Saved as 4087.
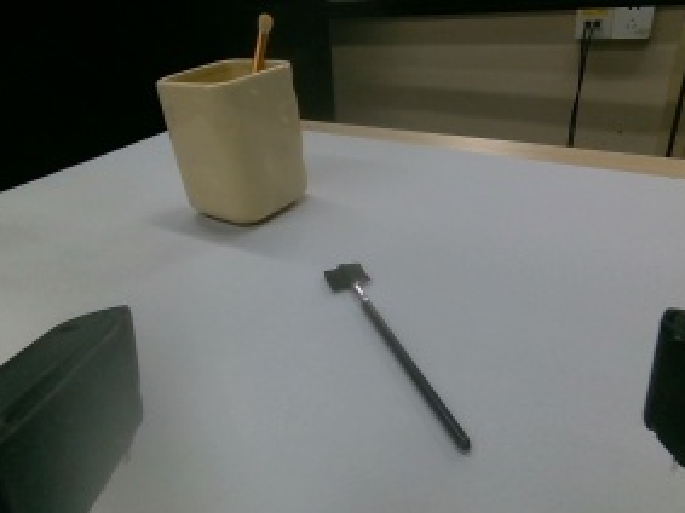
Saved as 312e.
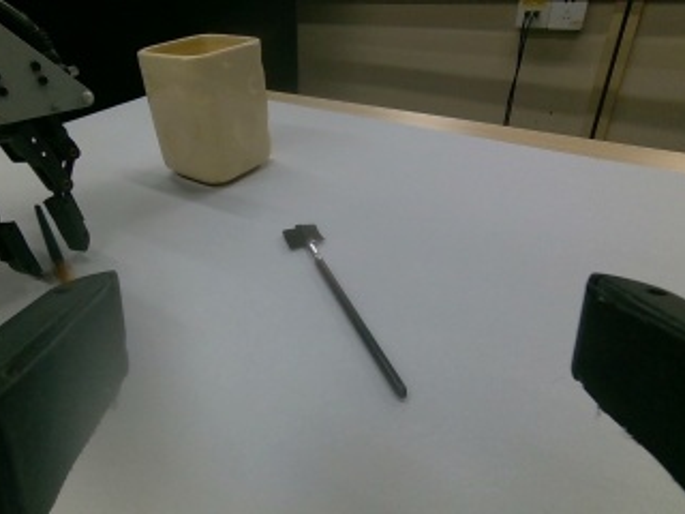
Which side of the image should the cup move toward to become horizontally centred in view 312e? right
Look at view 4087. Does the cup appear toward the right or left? left
